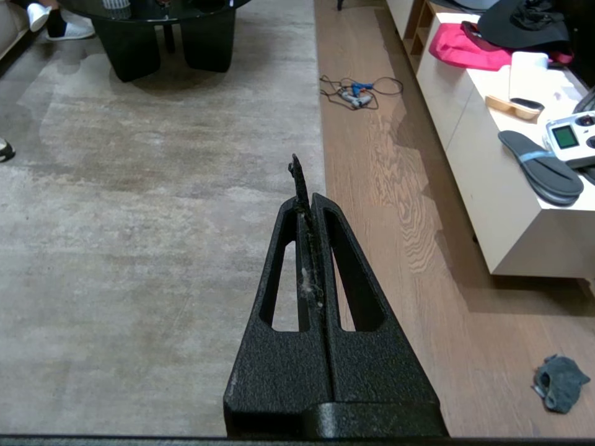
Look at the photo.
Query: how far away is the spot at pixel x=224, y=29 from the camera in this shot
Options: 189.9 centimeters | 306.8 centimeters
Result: 189.9 centimeters
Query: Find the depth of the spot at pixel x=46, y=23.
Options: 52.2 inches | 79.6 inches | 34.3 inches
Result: 79.6 inches
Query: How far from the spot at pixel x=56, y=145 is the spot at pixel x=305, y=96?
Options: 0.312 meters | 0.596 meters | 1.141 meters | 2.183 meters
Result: 1.141 meters
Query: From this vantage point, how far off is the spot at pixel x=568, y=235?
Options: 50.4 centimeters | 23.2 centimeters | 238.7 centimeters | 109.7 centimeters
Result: 109.7 centimeters
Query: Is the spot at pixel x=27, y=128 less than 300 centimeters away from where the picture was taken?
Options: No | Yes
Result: Yes
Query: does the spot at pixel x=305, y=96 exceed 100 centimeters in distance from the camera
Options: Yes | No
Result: Yes
